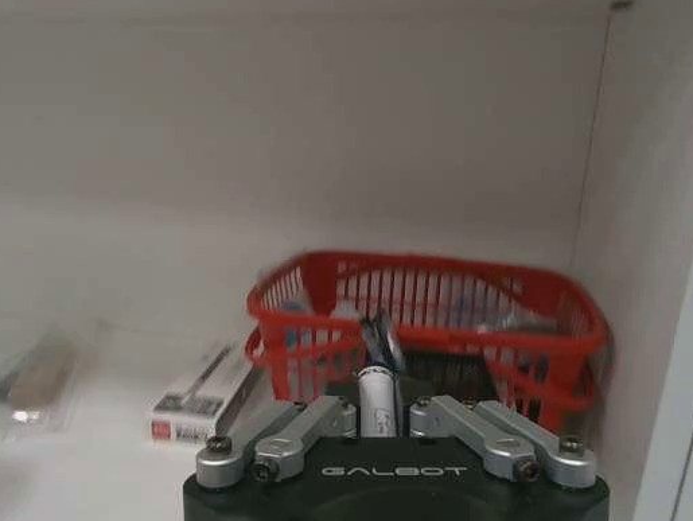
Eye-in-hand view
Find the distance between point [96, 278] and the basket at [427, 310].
approx 371 mm

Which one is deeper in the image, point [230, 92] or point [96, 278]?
Point [96, 278] is the more distant one.

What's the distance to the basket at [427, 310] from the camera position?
Its depth is about 505 mm.

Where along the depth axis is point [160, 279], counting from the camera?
576 mm, roughly.

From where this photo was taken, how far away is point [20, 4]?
About 453 mm.

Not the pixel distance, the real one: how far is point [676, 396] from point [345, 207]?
327 mm

